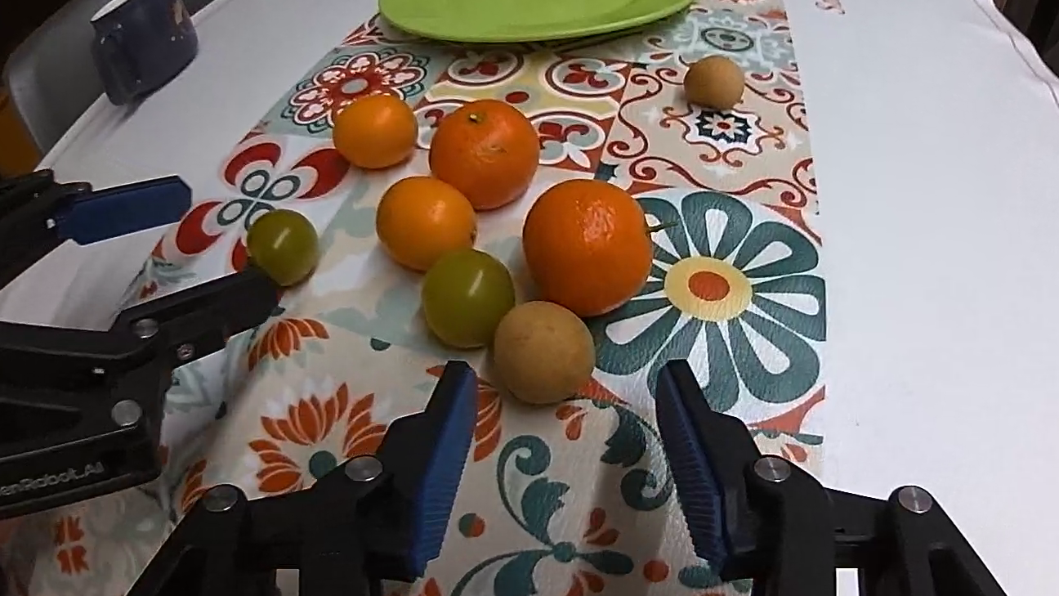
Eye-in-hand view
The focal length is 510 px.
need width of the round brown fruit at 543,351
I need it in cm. Something like 3 centimeters.
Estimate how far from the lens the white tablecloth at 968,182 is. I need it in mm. That's 195 millimeters.
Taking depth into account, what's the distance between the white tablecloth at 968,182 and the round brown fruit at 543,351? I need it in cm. Straight line: 23 centimeters.
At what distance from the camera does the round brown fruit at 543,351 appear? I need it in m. It's roughly 0.13 meters from the lens.
